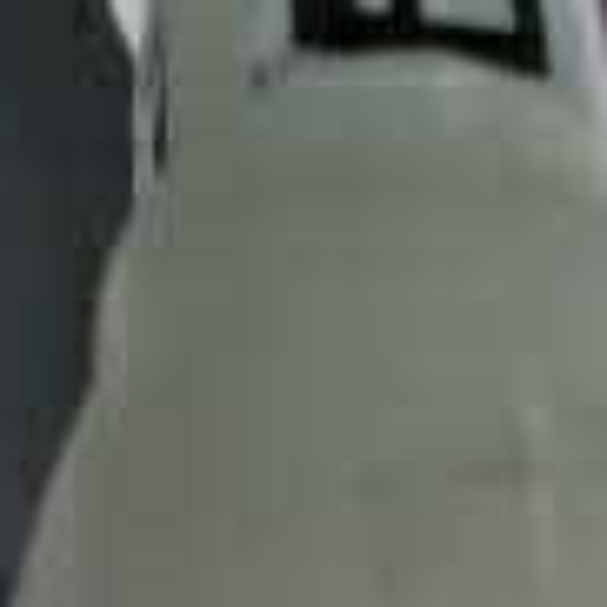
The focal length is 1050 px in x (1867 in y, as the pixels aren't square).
The distance between the camera and the spot at [10, 143] comes out to 299 millimetres.
The estimated depth of the spot at [50, 376] from the camera is 353 millimetres.
The Euclidean distance from the spot at [90, 276] to the spot at [50, 376] measures 32 millimetres.
